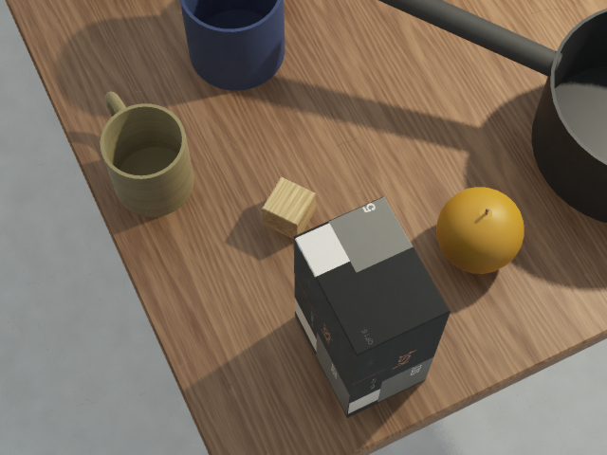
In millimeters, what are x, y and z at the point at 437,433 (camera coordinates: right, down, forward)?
(214, 329, 1745)

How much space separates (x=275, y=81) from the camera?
1.01 m

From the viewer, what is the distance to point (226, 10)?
103.9 centimetres

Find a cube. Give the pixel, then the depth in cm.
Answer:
[288, 208], 92.2 cm

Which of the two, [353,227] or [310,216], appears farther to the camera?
[310,216]

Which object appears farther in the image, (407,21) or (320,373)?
(407,21)

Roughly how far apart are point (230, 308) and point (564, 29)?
1.366 ft

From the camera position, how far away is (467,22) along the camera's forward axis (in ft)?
2.98

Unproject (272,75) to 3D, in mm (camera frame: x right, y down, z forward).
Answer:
(-29, -141, 1012)

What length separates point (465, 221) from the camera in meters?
0.89

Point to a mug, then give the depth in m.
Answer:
[146, 153], 0.977 m

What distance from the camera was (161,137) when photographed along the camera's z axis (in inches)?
37.87

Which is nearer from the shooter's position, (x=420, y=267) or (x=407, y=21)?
(x=420, y=267)

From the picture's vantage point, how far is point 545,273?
0.94 meters

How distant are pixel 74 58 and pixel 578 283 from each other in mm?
501

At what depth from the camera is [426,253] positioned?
942 mm

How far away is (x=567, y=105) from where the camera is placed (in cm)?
99.7

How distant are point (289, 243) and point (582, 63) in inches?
12.48

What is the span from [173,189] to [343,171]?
156 mm
